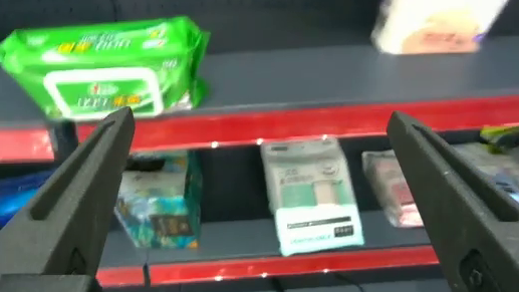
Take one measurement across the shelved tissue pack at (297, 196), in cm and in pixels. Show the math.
Real span ≈ 17.6 cm
Opposite edges: (269, 201), (351, 188)
Apparent span = √((351 - 269)² + (201 - 188)²) = 83 px
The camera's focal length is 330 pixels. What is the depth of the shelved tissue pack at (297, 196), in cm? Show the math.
Distance from the camera = focal length × real span / apparent span = 330 × 17.6 / 83 = 70.0 cm
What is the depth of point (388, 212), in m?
0.742
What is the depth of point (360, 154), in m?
0.852
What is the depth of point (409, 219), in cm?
70.8
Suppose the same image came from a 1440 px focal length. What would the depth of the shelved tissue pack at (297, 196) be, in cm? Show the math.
Distance from the camera = focal length × real span / apparent span = 1440 × 17.6 / 83 = 305.3 cm
